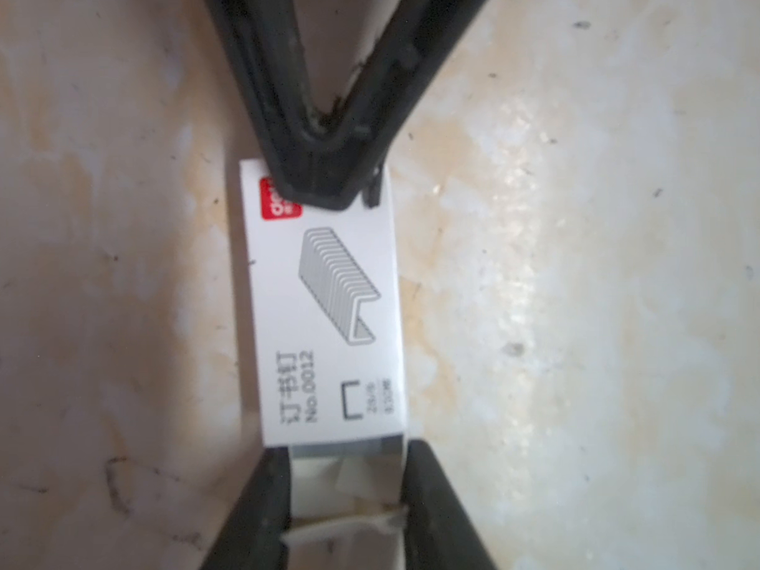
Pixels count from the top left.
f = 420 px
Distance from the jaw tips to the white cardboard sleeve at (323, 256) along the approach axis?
13 mm
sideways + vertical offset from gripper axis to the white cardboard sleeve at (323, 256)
4 mm left, 44 mm up
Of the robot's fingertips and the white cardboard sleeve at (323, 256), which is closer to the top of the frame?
the white cardboard sleeve at (323, 256)
